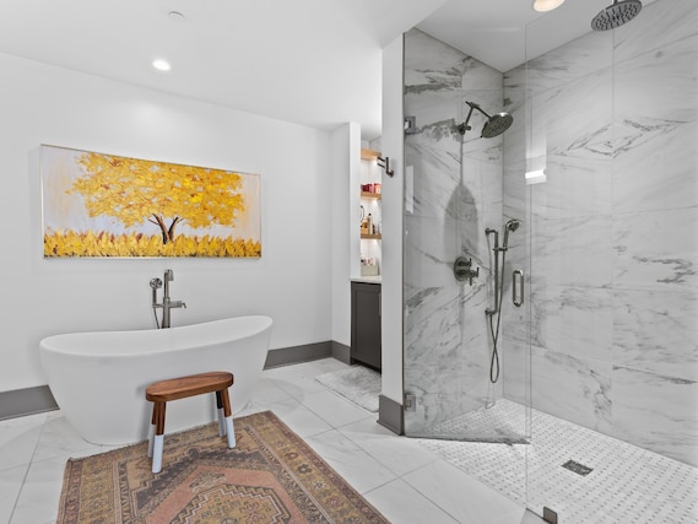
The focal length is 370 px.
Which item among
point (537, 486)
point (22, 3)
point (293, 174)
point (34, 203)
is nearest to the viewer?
point (537, 486)

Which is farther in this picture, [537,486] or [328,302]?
[328,302]

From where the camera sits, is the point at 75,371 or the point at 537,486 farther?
the point at 75,371

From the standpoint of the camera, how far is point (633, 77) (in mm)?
1607

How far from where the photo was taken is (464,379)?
2482 millimetres

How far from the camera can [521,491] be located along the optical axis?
5.96 feet

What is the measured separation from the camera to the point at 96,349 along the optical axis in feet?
8.95

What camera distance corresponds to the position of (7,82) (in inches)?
102

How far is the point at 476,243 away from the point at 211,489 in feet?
6.68

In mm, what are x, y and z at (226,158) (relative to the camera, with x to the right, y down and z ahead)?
(-1178, -989, 3529)

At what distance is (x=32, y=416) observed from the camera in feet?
8.59

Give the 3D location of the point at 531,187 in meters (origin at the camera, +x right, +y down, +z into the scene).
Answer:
(0.97, -0.40, 1.97)

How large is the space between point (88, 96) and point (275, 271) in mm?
2126

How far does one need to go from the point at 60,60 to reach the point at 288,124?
1.92m

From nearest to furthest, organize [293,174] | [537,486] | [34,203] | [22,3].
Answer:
[537,486] → [22,3] → [34,203] → [293,174]

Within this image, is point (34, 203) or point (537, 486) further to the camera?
point (34, 203)

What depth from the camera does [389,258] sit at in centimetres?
253

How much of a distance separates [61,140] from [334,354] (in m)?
3.14

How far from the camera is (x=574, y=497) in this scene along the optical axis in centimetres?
164

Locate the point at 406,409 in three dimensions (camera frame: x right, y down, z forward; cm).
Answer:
(38, 96, 241)

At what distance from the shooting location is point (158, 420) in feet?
6.59

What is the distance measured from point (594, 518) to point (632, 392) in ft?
1.90

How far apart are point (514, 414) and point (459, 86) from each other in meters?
2.13
